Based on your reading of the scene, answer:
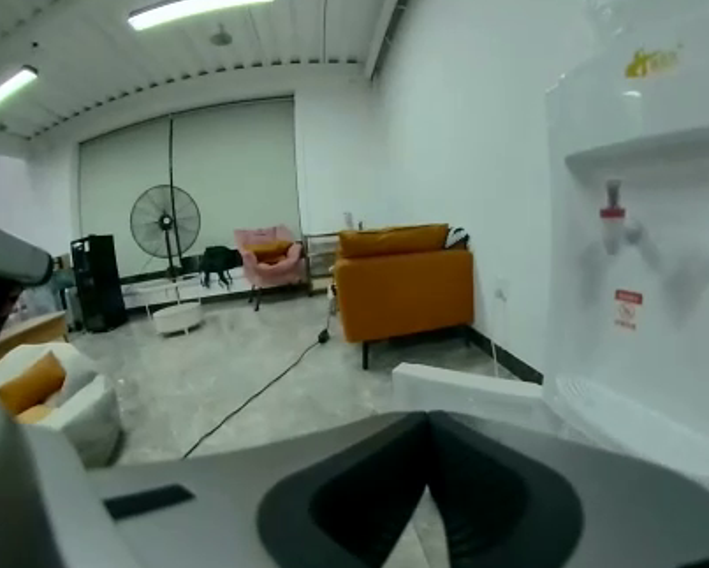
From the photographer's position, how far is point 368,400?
1059mm

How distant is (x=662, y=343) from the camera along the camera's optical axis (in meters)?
0.149

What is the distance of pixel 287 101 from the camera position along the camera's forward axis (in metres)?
3.253

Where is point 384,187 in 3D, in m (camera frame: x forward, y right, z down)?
(3.023, 0.321, -1.140)

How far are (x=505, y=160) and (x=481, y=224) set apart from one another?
33.0cm

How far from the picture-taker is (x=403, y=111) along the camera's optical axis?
203.4cm

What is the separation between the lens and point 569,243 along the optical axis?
0.250m

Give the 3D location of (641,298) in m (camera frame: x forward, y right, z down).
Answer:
(0.173, 0.290, 0.016)

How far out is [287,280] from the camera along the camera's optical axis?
3.022 metres

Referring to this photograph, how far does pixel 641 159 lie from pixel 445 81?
59.70 inches

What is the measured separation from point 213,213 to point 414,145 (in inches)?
110.43

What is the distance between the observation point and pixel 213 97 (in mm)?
3063

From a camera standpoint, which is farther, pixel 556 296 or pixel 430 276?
pixel 430 276

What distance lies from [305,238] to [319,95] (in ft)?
6.146

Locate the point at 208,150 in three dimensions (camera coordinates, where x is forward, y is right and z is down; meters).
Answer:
(3.320, -2.026, -1.743)

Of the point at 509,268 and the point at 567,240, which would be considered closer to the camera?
the point at 567,240

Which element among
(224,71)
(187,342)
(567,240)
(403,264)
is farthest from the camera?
(224,71)

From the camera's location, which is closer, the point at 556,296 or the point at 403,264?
the point at 556,296

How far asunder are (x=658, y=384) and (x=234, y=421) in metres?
1.286

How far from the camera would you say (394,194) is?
102.55 inches

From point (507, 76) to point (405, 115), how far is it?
1.411 metres

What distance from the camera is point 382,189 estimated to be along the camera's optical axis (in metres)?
3.117

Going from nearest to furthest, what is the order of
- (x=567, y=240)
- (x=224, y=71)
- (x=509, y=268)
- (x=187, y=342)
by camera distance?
(x=567, y=240) → (x=509, y=268) → (x=187, y=342) → (x=224, y=71)
